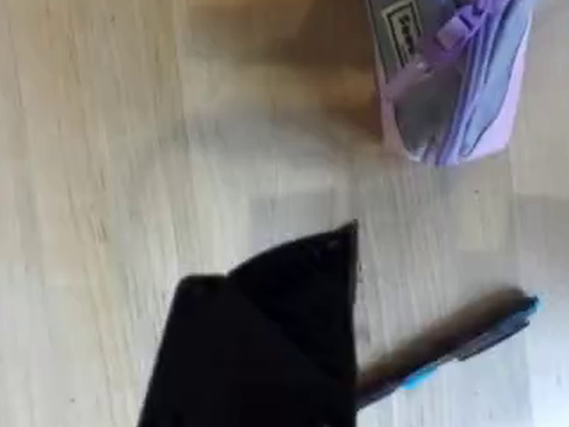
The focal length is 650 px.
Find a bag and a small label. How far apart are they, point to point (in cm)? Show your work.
Bag: at (450, 18), depth ≈ 28.1 cm
Small label: at (404, 18), depth ≈ 31.5 cm
Gap in the image plane ≈ 2.1 cm
Depth gap = 31.5 − 28.1 = 3.4 cm
Distance = √(gap in the image plane² + depth gap²) = √(2.1² + 3.4²) = 4.0 cm
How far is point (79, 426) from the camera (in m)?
0.39
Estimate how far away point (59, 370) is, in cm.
38.4
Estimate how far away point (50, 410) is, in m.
0.39
